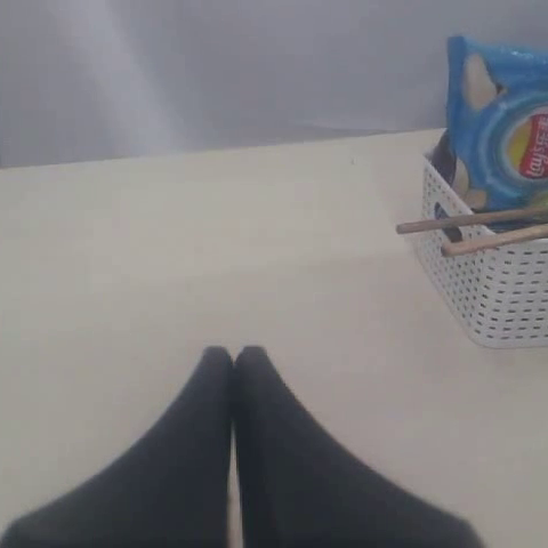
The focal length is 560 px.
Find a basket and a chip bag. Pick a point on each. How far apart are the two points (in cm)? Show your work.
Basket: at (532, 293), depth ~ 36.0 cm
Chip bag: at (525, 107), depth ~ 36.6 cm
Offset across the image ~ 11.9 cm
Depth offset = 36.6 - 36.0 = 0.6 cm
Straight-line distance = sqrt(offset across the image**2 + depth offset**2) = sqrt(11.9**2 + 0.6**2) = 11.9 cm
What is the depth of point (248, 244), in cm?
50.3
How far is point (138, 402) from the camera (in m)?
0.360
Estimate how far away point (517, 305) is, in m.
0.365
